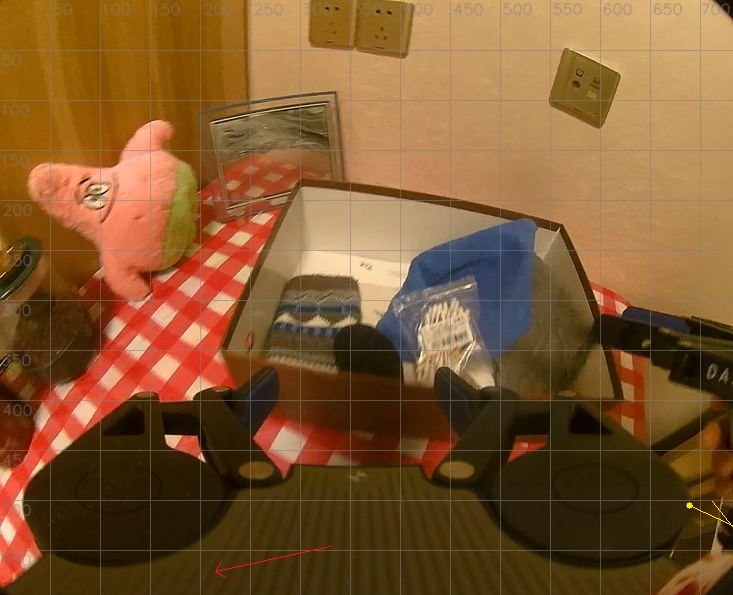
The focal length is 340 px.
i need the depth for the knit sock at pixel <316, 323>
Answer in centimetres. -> About 35.8 centimeters.
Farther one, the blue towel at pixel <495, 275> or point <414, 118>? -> Point <414, 118>.
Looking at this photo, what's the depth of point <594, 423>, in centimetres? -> About 6.8 centimeters.
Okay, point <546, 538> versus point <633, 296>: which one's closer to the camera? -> Point <546, 538>.
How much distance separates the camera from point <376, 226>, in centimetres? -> About 42.3 centimeters.
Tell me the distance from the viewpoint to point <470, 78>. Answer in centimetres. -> About 38.7 centimeters.
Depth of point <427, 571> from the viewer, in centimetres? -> About 3.6 centimeters.
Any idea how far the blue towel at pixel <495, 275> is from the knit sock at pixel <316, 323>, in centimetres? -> About 20.4 centimeters.
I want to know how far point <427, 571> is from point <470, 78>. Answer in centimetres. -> About 50.7 centimeters.
